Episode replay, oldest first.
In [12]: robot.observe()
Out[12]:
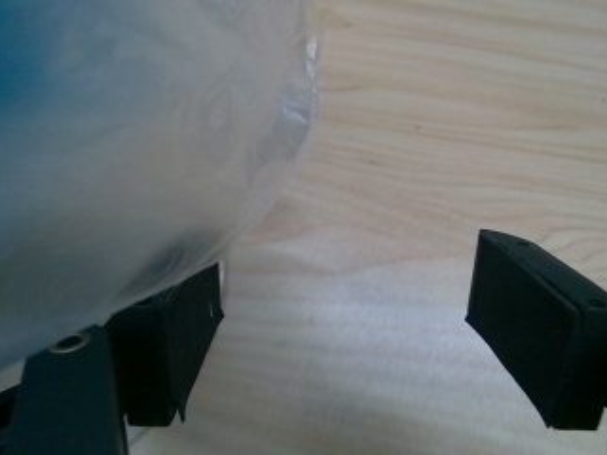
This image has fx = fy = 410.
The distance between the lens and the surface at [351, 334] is 5.8 in.
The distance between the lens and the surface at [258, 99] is 8.2 in.
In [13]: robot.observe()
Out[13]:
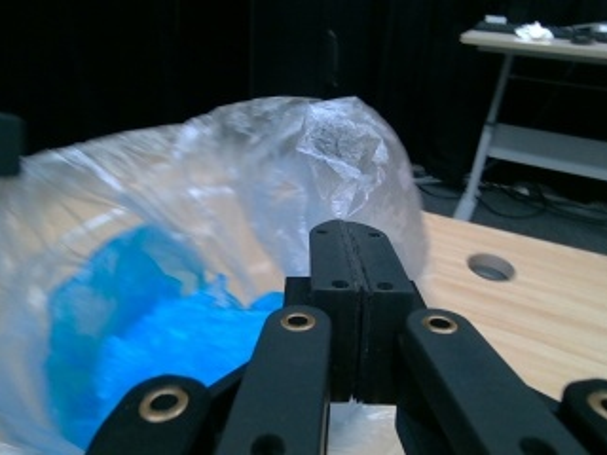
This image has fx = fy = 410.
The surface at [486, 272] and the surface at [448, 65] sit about 64.8 in from each other.
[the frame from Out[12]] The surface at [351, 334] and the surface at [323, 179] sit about 2.9 in from each other.
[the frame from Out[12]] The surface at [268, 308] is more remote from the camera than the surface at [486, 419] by 0.9 in.
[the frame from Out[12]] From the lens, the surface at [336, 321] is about 5.9 in away.
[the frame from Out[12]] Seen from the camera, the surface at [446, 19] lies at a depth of 10.4 in.
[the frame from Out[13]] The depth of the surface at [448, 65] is 71.5 in.
